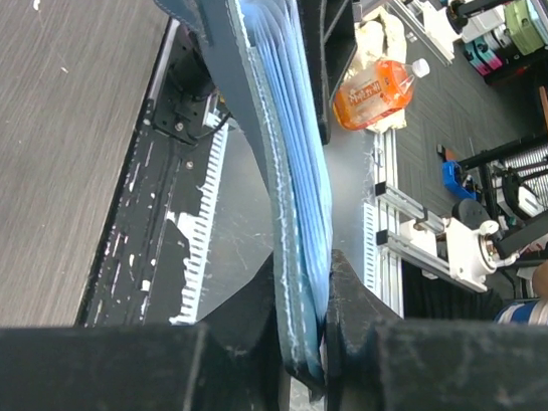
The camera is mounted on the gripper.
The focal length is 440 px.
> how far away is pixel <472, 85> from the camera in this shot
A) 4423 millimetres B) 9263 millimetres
A
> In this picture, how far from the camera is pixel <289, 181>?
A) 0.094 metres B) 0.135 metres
A
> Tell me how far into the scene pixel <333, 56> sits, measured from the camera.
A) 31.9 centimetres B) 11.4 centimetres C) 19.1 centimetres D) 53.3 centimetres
C
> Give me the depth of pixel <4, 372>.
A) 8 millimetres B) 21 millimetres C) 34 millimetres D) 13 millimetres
C
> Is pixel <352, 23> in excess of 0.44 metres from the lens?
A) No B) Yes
A
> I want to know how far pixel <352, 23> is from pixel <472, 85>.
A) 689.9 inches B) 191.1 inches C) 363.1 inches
B
